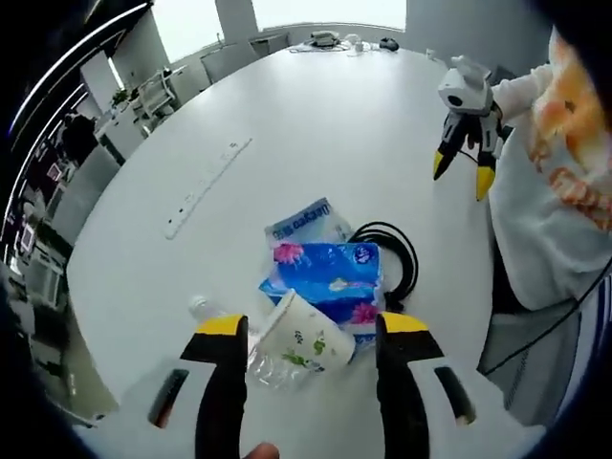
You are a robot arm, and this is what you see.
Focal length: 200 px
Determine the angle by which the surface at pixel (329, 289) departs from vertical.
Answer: 64°
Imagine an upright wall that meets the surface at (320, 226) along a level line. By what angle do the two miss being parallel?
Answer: 72°
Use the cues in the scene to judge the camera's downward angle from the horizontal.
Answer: 61°
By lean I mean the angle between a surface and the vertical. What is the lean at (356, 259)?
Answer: 70°
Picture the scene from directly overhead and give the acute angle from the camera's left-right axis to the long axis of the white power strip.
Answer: 61°
